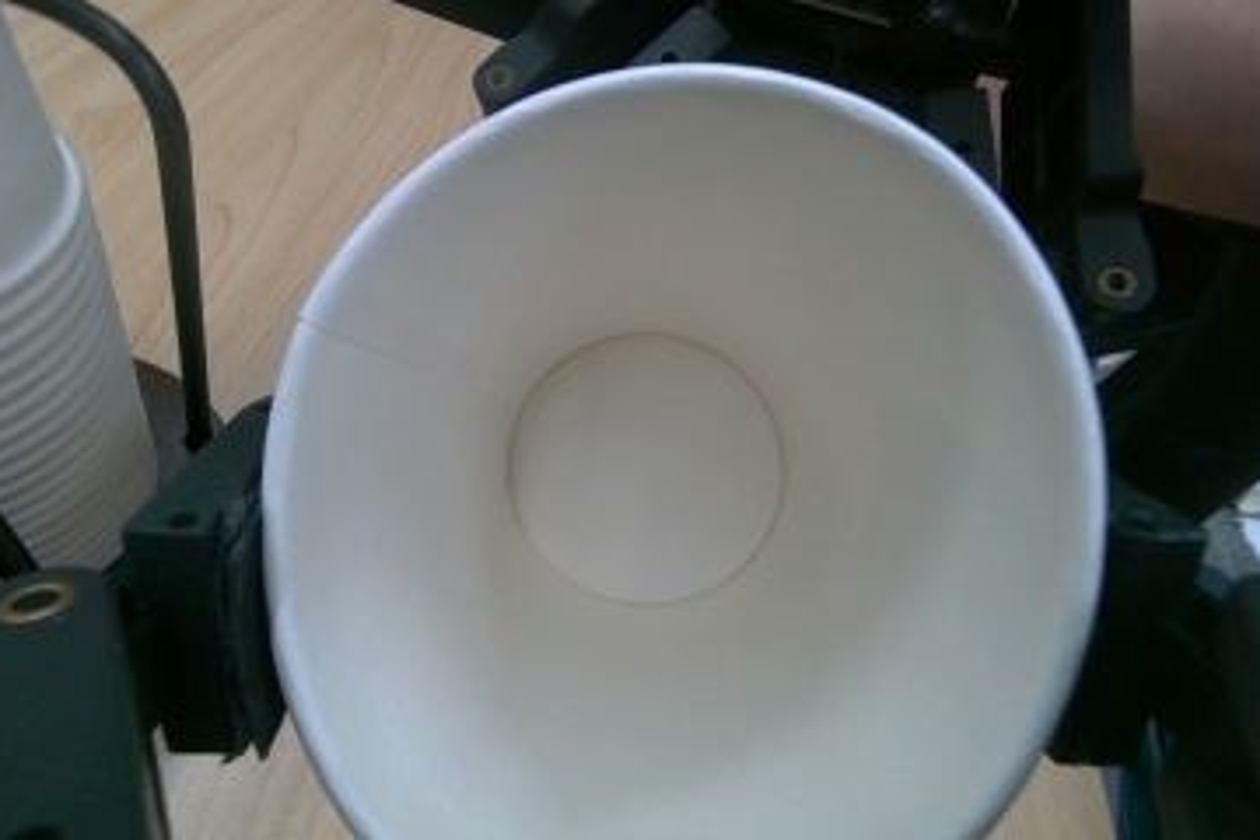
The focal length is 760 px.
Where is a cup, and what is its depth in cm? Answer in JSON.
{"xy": [652, 474], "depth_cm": 10.8}
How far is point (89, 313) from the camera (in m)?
0.149
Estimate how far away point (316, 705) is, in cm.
6.8
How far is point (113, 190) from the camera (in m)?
0.298
